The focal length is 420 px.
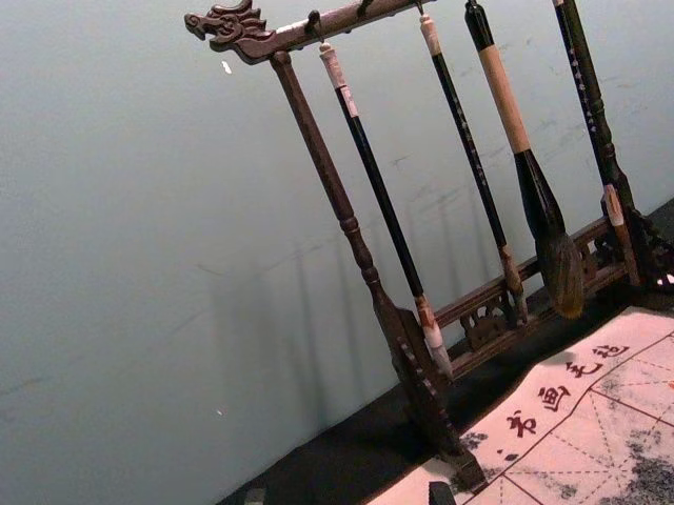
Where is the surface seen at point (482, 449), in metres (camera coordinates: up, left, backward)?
(-0.113, -0.080, -0.228)

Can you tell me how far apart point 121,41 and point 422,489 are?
37.2 centimetres

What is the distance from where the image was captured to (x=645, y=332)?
25.4 centimetres

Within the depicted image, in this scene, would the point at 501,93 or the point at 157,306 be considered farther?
the point at 157,306

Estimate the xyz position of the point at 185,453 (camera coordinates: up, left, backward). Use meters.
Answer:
(-0.188, 0.138, -0.371)

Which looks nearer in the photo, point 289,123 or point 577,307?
point 577,307

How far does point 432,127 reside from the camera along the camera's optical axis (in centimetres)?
41.1

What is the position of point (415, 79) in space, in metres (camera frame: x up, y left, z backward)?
(0.161, -0.074, -0.399)

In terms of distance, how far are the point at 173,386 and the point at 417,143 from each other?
31.9 cm

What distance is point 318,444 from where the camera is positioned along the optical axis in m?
0.29

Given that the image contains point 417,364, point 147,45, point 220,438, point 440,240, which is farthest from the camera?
point 440,240

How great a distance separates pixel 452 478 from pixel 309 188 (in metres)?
0.26

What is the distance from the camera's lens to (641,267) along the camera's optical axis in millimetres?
292

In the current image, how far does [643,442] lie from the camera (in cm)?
19.5

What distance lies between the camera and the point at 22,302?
0.32 meters

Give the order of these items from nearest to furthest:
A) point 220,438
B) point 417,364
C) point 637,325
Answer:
point 417,364 < point 637,325 < point 220,438

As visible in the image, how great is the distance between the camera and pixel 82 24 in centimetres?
30.8

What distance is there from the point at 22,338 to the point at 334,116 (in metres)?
0.32

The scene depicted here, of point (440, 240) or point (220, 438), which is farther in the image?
point (440, 240)

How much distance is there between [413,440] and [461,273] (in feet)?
0.70

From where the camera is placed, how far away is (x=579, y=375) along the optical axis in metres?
0.25

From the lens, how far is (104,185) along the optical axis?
32.9cm

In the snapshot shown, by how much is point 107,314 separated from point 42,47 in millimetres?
208
